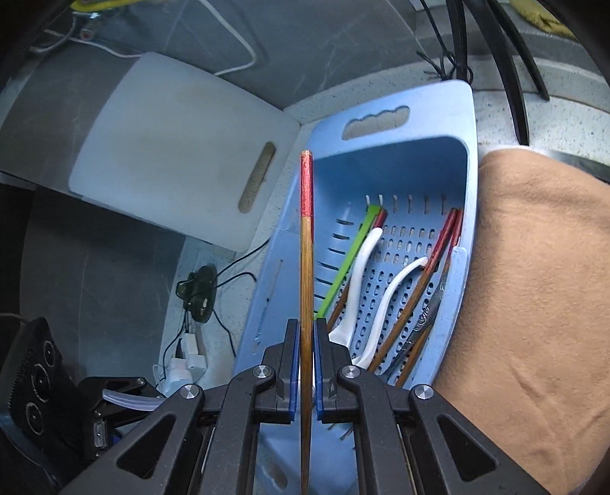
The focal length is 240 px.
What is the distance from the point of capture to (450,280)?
0.098 meters

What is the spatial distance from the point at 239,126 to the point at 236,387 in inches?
16.03

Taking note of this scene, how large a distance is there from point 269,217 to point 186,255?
0.335 m

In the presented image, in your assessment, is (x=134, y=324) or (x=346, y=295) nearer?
(x=346, y=295)

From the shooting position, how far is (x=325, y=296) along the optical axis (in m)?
0.256

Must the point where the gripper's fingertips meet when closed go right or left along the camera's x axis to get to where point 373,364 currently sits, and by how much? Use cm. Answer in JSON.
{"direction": "right", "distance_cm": 5.7}

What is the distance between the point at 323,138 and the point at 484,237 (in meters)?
0.176

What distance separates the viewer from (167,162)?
29.9cm

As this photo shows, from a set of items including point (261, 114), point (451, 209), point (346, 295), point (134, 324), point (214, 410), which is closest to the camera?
point (214, 410)

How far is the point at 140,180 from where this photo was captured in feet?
0.925

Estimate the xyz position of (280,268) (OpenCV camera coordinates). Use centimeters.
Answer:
(-2.6, 0.4, 23.6)

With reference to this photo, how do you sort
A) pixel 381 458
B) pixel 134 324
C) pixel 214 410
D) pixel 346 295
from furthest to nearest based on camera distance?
pixel 134 324 → pixel 346 295 → pixel 214 410 → pixel 381 458

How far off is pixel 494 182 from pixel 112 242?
72.6cm

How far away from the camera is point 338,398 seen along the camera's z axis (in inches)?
2.78

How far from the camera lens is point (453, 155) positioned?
12.6cm

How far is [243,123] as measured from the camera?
1.148 feet

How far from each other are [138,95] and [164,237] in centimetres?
40.2

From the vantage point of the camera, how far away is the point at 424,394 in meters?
0.063

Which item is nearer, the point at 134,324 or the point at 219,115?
the point at 219,115

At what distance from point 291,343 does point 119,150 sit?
0.383 meters

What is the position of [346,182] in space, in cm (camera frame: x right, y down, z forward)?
(4.2, -8.6, 23.4)

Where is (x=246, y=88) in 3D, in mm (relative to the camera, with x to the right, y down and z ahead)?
(-109, -321, 331)

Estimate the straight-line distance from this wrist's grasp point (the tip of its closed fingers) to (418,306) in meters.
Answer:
0.103

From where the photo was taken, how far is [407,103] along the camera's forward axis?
5.72 inches

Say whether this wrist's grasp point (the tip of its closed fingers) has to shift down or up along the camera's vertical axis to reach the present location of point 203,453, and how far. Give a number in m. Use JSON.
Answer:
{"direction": "down", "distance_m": 0.023}

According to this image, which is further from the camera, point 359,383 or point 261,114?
point 261,114

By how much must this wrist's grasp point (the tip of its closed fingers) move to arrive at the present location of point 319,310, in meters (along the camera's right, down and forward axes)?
(0.013, 0.013, 0.120)
